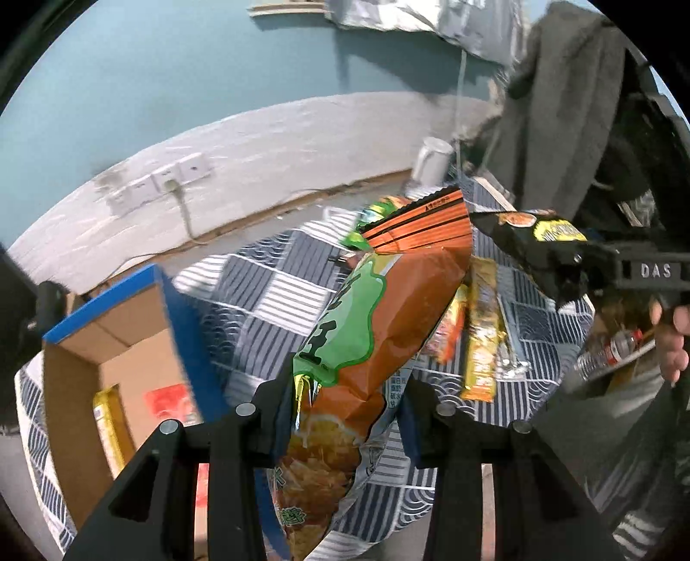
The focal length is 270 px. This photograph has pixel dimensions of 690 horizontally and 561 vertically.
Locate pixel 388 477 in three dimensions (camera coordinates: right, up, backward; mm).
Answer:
(47, -193, -223)

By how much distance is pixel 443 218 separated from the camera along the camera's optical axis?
0.079 m

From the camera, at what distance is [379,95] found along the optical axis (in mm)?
709

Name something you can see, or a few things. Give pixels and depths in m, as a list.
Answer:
- chip bag (380, 328): 0.083 m
- bench (268, 276): 0.343 m

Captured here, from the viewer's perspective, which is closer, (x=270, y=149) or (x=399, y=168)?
(x=270, y=149)

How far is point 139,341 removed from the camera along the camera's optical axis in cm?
28.6

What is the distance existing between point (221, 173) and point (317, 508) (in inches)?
33.24

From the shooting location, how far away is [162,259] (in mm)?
793

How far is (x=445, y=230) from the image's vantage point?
80 millimetres

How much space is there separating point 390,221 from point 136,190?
0.822 meters

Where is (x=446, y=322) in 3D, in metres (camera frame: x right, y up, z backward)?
(0.119, -0.036, -0.288)

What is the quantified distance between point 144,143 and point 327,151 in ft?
1.952

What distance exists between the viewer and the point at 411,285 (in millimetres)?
82

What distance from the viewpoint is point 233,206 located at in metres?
0.815

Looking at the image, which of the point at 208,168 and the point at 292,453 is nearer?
the point at 292,453

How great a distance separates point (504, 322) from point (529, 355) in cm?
7.1

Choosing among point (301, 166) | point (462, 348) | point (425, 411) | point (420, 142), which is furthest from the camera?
point (420, 142)

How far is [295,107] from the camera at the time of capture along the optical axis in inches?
25.00
